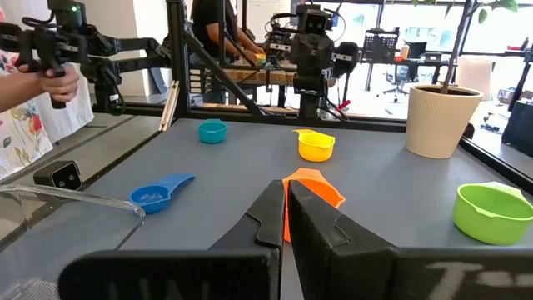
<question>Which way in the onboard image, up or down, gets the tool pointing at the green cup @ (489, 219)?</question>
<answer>Down.</answer>
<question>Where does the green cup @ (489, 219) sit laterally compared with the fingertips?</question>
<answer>Right 10 inches.</answer>
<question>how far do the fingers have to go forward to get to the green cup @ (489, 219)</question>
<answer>7 inches.</answer>
